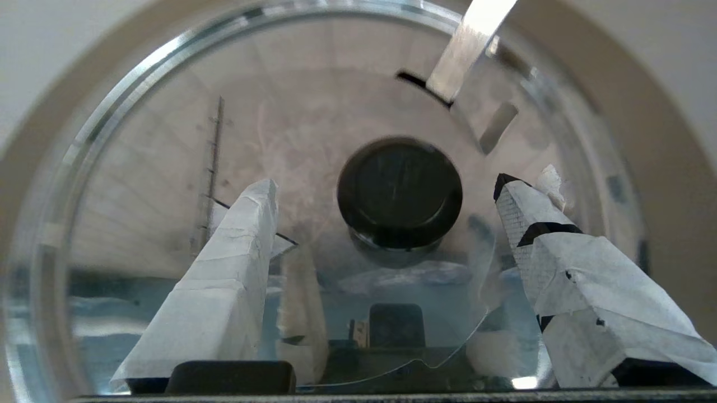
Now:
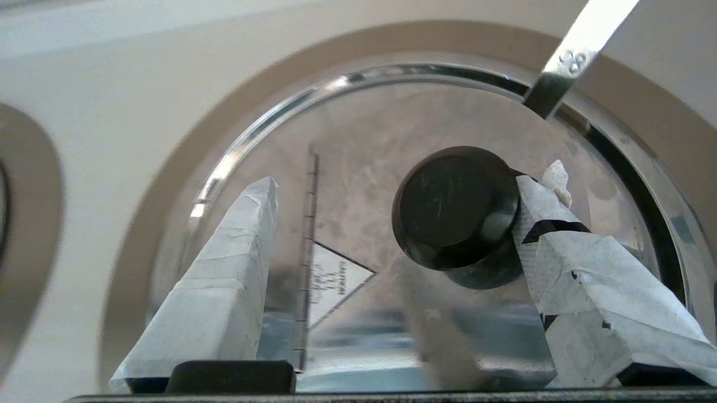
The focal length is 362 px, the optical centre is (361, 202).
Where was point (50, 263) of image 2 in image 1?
out of view
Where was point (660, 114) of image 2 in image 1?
[587, 57]
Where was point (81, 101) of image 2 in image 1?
out of view
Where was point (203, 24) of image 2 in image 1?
out of view
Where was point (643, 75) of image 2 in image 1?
[574, 15]
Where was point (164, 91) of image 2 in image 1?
[33, 21]
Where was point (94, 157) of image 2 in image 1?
out of view
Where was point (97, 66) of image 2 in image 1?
out of view
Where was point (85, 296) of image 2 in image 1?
out of view
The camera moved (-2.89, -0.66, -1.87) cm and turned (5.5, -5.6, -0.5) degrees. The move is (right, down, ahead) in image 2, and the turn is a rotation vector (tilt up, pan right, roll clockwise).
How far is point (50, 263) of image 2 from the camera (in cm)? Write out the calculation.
Same point in image 1: out of view, so can't triangulate
Estimated depth ~ 21.7 cm
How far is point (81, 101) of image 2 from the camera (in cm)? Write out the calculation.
Same point in image 1: out of view, so can't triangulate
Estimated depth ~ 26.5 cm
